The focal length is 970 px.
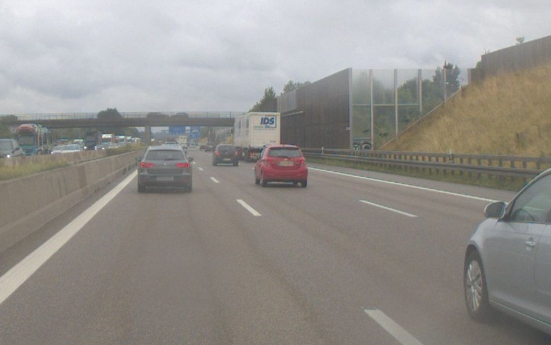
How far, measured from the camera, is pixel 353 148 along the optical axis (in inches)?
3041

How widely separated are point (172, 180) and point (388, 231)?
1223 cm

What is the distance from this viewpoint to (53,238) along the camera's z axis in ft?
50.5

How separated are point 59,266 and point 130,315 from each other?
3.59 metres

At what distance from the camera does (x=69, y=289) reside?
1004 cm

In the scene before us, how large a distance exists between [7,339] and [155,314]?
5.61 feet

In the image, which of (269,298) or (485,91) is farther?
(485,91)

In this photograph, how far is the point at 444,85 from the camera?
79.8 metres

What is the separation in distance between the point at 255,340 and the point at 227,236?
863 cm

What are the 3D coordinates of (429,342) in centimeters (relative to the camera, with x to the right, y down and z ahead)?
(120, 127, 782)

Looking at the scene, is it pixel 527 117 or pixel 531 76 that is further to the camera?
pixel 531 76

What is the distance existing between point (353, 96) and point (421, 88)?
6364 mm

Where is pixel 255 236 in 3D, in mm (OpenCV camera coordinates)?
(-351, 1013, 16318)

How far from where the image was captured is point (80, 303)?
30.7 ft

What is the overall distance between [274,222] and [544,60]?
171 feet

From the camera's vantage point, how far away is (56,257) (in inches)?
507

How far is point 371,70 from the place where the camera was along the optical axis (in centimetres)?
7911

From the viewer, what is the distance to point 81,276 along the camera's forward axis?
36.8 ft

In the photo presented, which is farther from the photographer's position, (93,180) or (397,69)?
(397,69)

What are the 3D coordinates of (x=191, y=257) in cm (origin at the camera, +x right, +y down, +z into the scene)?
(-113, 110, 1312)

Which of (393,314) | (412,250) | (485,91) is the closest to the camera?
(393,314)

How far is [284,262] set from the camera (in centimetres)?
1266

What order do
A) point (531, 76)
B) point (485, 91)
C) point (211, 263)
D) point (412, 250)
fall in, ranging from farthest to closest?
point (485, 91) → point (531, 76) → point (412, 250) → point (211, 263)
